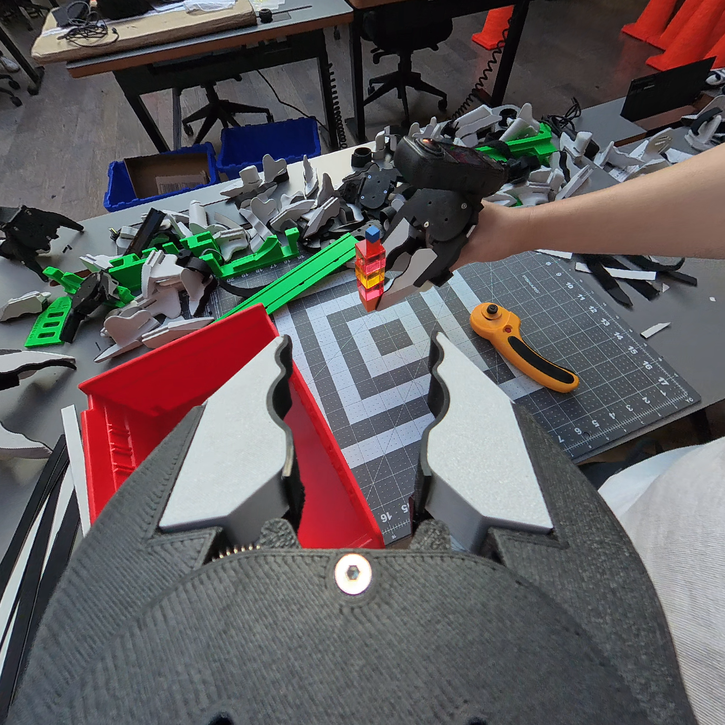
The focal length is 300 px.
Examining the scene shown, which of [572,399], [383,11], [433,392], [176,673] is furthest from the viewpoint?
[383,11]

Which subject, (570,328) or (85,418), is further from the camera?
(570,328)

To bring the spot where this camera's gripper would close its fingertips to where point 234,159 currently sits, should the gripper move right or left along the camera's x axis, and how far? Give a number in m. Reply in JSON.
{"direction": "left", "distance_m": 0.725}

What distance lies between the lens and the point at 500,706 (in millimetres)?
38

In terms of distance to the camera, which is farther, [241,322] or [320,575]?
[241,322]

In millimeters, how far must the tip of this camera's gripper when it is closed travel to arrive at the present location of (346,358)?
285

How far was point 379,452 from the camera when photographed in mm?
373

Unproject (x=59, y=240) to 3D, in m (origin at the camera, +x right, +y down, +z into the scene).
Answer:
(-0.596, -0.240, 0.599)

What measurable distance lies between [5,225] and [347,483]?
0.69 m

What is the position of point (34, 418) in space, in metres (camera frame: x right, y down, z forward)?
(-0.455, 0.077, 0.421)

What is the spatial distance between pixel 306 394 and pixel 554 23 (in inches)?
180.54

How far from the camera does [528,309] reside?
0.46 metres

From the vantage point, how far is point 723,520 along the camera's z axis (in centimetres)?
18.4

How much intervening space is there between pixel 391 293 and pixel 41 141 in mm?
3703

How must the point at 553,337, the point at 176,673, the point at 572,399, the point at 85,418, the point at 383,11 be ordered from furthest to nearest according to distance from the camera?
the point at 383,11 → the point at 553,337 → the point at 572,399 → the point at 85,418 → the point at 176,673

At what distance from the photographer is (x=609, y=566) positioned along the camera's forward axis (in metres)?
0.05

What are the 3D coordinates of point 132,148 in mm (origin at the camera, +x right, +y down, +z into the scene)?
(-1737, -1620, 2299)

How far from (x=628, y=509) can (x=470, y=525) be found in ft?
0.99

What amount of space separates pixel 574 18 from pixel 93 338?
4.79m

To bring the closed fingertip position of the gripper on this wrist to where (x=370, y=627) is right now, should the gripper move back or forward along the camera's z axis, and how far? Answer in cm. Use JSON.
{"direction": "back", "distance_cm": 10.8}

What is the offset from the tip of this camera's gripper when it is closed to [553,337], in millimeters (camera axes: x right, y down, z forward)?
(271, -21, 280)

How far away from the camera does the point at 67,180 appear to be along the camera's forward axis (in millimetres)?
2141

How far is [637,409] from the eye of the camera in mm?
377

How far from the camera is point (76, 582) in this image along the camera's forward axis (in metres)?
0.05

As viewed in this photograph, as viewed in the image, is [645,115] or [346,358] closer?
[346,358]

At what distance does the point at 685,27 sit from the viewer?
7.316ft

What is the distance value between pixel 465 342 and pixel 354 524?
0.914 feet
